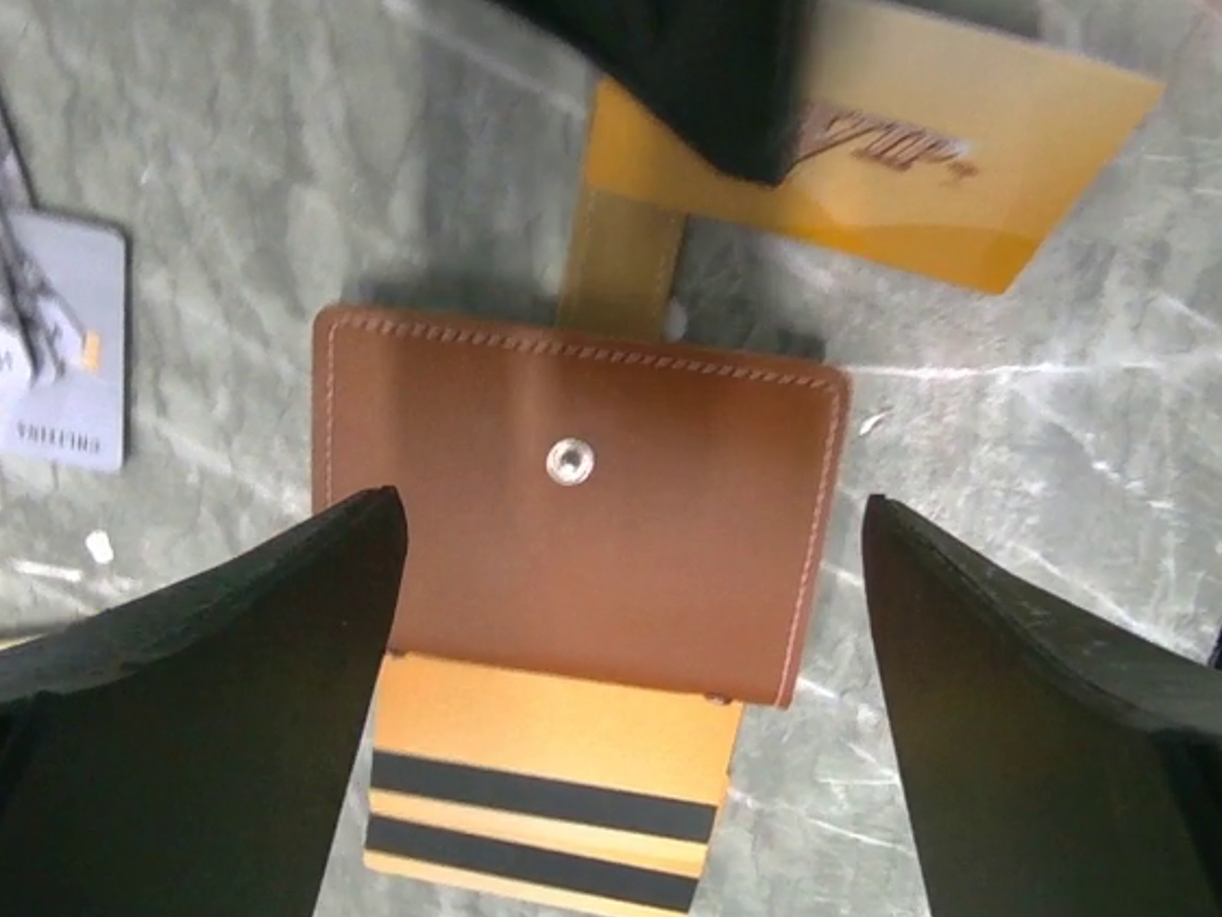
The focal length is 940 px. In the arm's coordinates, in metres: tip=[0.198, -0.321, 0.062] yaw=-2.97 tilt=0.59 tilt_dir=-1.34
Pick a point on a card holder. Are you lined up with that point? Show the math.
Card holder: at (573, 530)
Going straight down, the gripper lands at: (645, 440)
Gap right in the image: about -0.015 m
Gap up in the image: about -0.020 m
Image right, in the arm's axes = (cos(yaw), sin(yaw)) = (cos(-2.97), sin(-2.97)) = (-0.985, -0.171)
Image up, in the arm's axes = (-sin(yaw), cos(yaw)) = (0.171, -0.985)
Move = gap right * image right + gap up * image up = -0.015 * (-0.985, -0.171) + (-0.020) * (0.171, -0.985) = (0.011, 0.022) m
Target = tip + move = (0.198, -0.321) + (0.011, 0.022) = (0.209, -0.299) m
Length of the move = sqrt(0.011^2 + 0.022^2) = 0.025 m
Lined up (within 0.02 m)? 0.025 >= 0.02, so no
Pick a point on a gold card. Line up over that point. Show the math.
Gold card: at (968, 157)
Going straight down, the gripper lands at: (645, 440)
Gap right in the image: about 0.055 m
Gap up in the image: about 0.054 m
Image right, in the arm's axes = (cos(yaw), sin(yaw)) = (cos(-2.97), sin(-2.97)) = (-0.985, -0.171)
Image up, in the arm's axes = (-sin(yaw), cos(yaw)) = (0.171, -0.985)
Move = gap right * image right + gap up * image up = 0.055 * (-0.985, -0.171) + 0.054 * (0.171, -0.985) = (-0.045, -0.063) m
Target = tip + move = (0.198, -0.321) + (-0.045, -0.063) = (0.153, -0.384) m
Length of the move = sqrt((-0.045)^2 + (-0.063)^2) = 0.077 m
Lined up already (within 0.02 m)? 0.077 >= 0.02, so no
